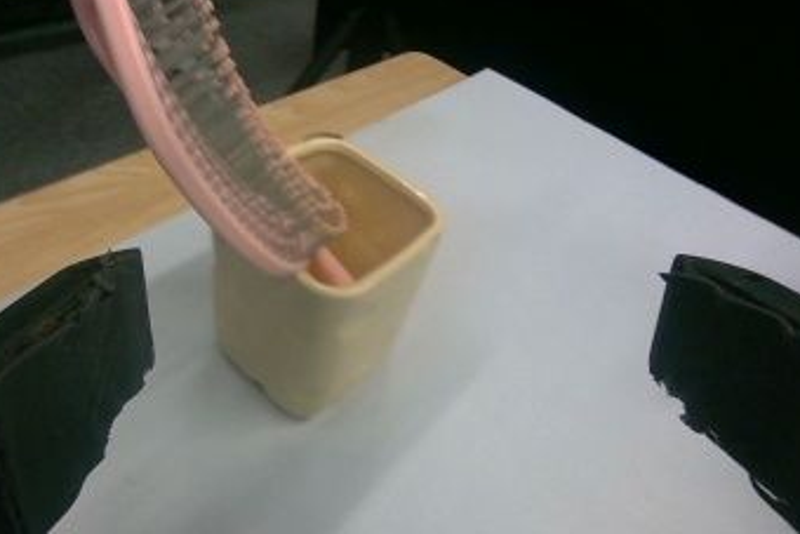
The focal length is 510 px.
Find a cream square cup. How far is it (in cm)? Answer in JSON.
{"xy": [307, 330], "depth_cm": 20.6}
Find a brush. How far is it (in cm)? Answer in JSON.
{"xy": [264, 177], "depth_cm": 15.0}
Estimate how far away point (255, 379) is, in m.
0.270
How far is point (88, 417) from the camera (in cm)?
7.1
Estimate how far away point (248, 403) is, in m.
0.267
